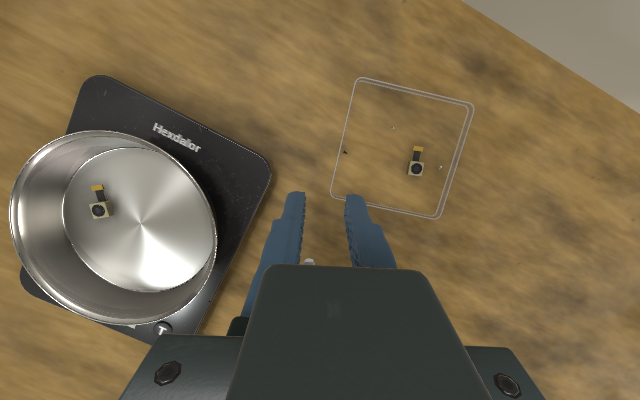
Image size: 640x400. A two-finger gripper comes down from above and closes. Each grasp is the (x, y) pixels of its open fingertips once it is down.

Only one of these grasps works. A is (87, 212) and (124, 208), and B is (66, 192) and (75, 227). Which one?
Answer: A

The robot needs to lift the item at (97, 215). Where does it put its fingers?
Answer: [[84, 210], [126, 206]]

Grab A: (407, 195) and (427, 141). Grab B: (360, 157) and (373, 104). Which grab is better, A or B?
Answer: A

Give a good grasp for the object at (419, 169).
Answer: [[395, 162], [432, 173]]

